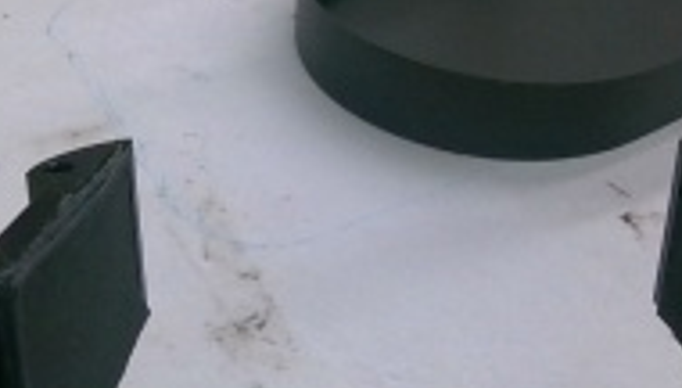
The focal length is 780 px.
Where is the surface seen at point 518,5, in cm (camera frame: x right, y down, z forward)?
(7.6, -8.1, 33.5)

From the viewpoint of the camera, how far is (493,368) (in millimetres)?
194

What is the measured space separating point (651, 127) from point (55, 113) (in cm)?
20.3

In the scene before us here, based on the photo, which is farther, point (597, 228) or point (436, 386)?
point (597, 228)

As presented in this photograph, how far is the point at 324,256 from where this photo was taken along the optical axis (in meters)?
0.220

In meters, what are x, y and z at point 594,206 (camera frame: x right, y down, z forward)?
(0.078, 0.004, 0.240)

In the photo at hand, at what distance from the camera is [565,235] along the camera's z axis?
23.1cm

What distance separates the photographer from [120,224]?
0.314 ft

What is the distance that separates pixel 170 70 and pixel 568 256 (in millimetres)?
156

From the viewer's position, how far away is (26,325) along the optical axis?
72 mm

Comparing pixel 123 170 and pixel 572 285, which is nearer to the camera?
pixel 123 170

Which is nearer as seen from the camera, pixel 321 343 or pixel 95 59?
pixel 321 343

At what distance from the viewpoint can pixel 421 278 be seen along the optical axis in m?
0.215

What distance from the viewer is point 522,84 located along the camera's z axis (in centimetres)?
23.4

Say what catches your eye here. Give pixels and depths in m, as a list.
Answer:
- black oval tray [507, 102]: 0.239 m

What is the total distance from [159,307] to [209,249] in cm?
2.4

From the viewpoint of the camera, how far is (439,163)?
253mm

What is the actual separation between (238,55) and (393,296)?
0.423 ft
